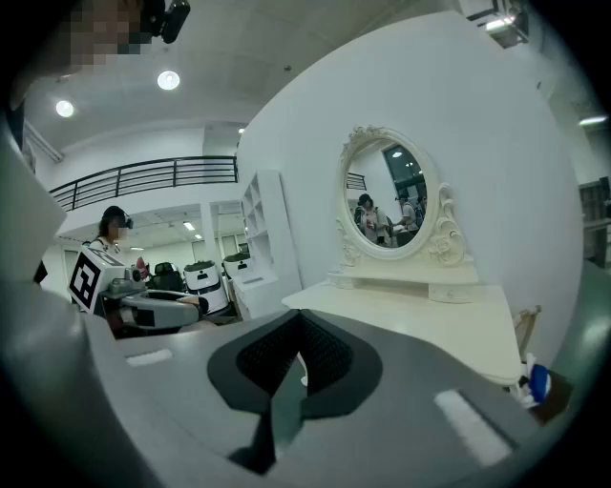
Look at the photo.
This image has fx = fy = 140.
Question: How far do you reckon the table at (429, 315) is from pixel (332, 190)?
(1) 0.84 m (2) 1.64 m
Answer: (1)

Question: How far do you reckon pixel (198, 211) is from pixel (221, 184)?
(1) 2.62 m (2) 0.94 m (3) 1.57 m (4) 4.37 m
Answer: (2)

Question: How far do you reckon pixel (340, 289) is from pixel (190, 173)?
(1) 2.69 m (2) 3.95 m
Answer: (2)

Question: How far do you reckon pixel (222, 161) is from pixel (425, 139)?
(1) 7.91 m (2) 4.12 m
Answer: (2)

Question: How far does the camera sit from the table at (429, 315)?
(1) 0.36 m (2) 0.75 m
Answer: (1)

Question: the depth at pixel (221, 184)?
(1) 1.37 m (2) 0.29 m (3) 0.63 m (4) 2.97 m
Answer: (4)

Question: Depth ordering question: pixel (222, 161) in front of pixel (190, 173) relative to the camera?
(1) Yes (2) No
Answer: (2)

